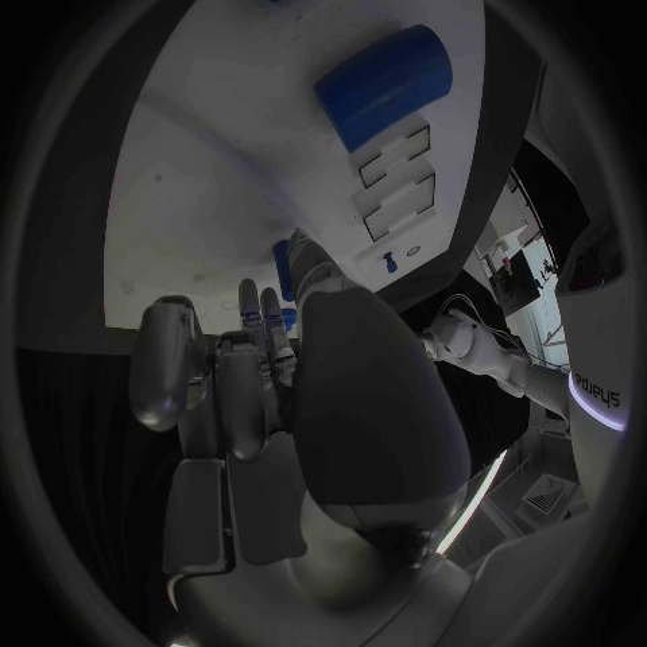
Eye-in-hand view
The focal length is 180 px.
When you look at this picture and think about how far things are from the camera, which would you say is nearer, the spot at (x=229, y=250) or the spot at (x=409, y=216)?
The spot at (x=229, y=250)
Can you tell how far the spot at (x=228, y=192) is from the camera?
8.4 cm
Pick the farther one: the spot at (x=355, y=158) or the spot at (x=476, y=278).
The spot at (x=476, y=278)
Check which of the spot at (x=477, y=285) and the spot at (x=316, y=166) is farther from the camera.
The spot at (x=477, y=285)
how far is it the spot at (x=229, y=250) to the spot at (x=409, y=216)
15.6 cm
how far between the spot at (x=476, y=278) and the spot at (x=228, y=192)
183.9 cm
